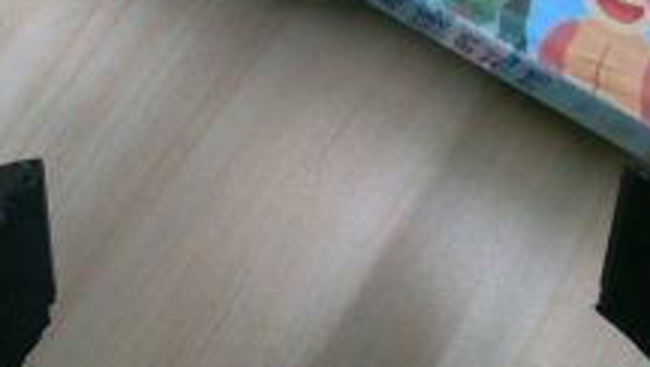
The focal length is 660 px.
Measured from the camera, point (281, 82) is 14.7cm away.
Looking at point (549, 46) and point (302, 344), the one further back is point (302, 344).
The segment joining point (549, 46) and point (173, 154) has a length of 7.8cm.
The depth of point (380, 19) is 15.3cm.
